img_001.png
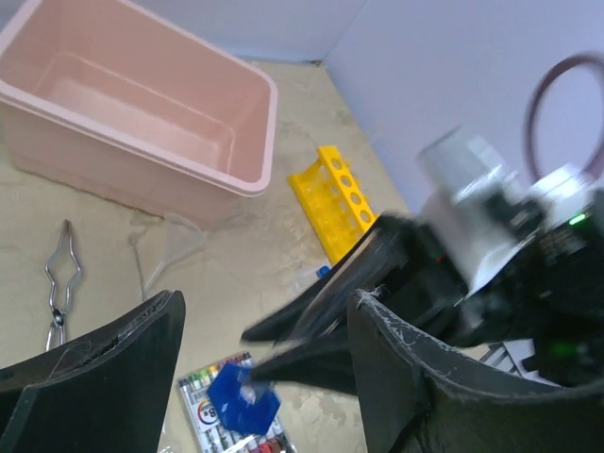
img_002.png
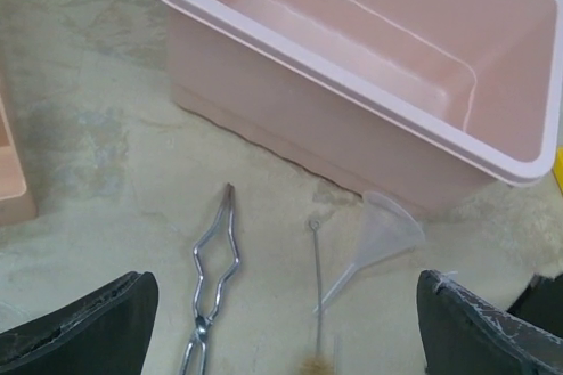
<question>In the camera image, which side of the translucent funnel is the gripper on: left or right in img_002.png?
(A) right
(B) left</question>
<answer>(B)</answer>
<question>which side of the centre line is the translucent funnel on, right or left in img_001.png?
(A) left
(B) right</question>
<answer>(A)</answer>
